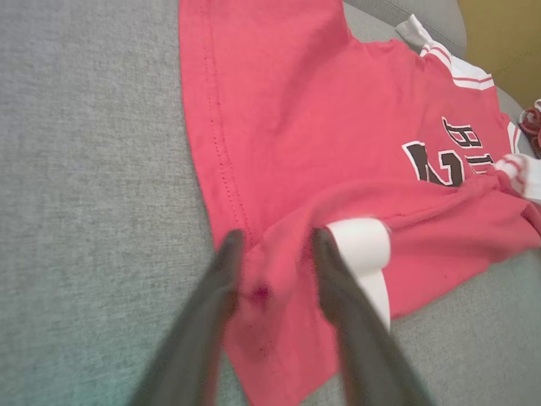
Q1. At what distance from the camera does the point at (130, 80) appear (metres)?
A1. 0.127 meters

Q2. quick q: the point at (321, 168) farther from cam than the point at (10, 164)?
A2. yes

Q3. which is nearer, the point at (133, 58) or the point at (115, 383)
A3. the point at (115, 383)

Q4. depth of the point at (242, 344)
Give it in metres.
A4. 0.108 meters

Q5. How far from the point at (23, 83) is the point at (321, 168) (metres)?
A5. 0.136 meters

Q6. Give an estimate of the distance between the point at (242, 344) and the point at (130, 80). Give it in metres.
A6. 0.125 meters

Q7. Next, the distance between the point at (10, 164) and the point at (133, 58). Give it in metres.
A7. 0.071 meters

